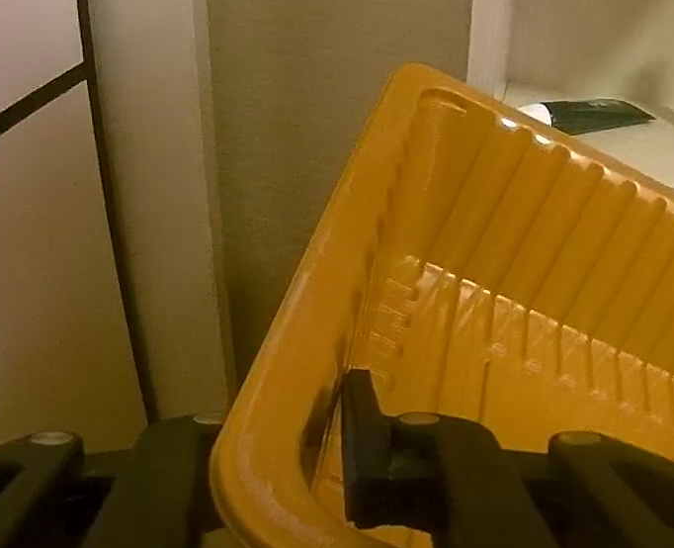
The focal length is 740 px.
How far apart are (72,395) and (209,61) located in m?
0.217

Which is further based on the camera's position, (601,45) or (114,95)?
(114,95)

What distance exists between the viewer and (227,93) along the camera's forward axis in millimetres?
433

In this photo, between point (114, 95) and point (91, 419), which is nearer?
point (114, 95)

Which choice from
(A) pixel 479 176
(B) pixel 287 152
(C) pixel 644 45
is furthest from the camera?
(B) pixel 287 152

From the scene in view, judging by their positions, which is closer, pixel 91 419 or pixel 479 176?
pixel 479 176

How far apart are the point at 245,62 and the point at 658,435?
0.987 ft

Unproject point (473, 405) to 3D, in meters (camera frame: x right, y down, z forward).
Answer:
(0.048, 0.047, 0.255)

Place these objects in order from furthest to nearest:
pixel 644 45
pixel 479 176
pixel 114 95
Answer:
pixel 114 95, pixel 644 45, pixel 479 176

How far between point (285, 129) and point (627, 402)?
0.848 ft

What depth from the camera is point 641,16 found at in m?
0.335

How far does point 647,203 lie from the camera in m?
0.275

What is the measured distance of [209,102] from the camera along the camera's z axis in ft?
1.310

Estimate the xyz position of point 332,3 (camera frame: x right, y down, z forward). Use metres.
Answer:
(-0.002, -0.148, 0.386)

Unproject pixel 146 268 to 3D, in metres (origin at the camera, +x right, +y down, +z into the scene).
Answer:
(-0.123, -0.003, 0.467)

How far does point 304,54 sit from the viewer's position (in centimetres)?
40.8

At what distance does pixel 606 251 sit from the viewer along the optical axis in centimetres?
28.8

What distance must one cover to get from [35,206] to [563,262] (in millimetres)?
262

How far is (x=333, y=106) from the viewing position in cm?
42.5

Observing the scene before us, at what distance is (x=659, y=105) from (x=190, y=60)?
25.1 cm

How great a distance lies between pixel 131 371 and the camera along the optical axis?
50.4 cm

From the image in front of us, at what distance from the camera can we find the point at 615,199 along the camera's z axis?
0.909 ft

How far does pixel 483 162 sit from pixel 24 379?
0.270 meters
